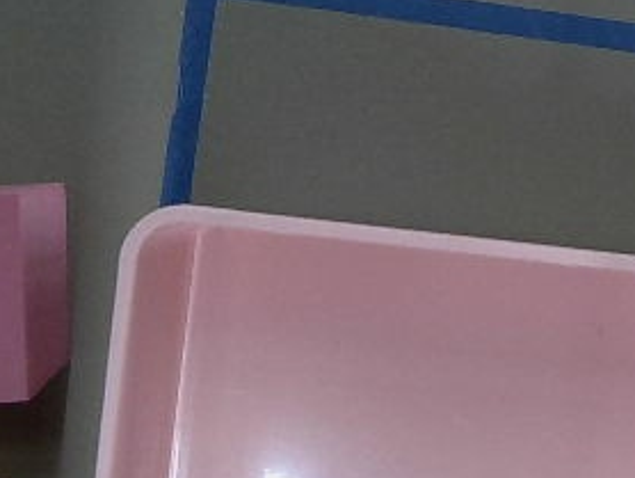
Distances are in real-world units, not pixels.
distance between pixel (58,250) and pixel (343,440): 12 cm
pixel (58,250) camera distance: 35 cm
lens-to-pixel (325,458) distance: 38 cm
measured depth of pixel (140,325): 28 cm
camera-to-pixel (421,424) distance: 38 cm
